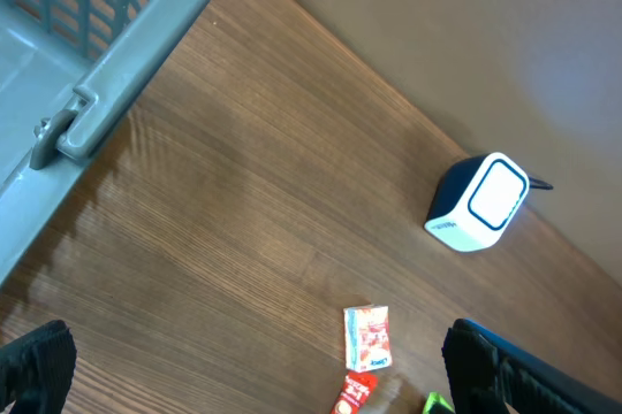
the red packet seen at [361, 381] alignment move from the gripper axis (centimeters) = right 12.0, down 31.4
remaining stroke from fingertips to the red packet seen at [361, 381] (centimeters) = 24.1
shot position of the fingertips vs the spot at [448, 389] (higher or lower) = higher
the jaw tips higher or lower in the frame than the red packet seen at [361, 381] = higher
